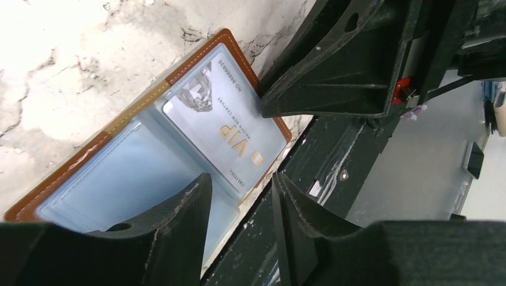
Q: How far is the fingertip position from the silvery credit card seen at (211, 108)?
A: 5.0 cm
